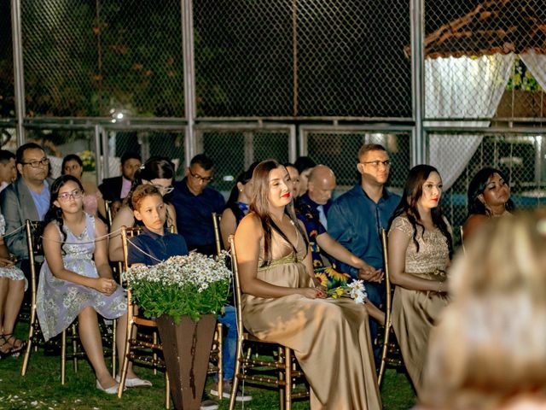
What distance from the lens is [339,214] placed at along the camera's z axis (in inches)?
299

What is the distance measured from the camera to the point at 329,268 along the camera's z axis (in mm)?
7348

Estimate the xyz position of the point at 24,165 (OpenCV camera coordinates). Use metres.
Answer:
(-2.20, -0.35, 8.49)

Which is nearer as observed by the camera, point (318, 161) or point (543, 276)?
point (543, 276)

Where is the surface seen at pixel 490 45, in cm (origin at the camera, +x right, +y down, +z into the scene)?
(202, -148, 890)

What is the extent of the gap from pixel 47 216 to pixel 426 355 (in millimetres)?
2981

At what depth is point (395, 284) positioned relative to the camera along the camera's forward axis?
21.4 ft

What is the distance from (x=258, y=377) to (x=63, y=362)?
183 cm

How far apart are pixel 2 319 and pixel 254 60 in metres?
4.16

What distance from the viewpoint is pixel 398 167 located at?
376 inches

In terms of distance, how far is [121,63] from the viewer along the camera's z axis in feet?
38.3

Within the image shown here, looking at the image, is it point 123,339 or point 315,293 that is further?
point 123,339

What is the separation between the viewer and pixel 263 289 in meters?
6.00

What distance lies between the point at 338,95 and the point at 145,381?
4175 millimetres

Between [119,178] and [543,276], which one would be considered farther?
[119,178]

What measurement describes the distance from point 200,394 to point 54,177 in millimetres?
6678

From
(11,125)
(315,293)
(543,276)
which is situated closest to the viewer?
(543,276)

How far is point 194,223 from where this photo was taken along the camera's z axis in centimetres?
898

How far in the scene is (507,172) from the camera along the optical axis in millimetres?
8844

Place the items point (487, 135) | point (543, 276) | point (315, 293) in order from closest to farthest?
1. point (543, 276)
2. point (315, 293)
3. point (487, 135)

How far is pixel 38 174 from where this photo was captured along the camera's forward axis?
848cm

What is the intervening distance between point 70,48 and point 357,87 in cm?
415

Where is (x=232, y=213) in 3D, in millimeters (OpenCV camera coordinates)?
(-310, 62, 7336)
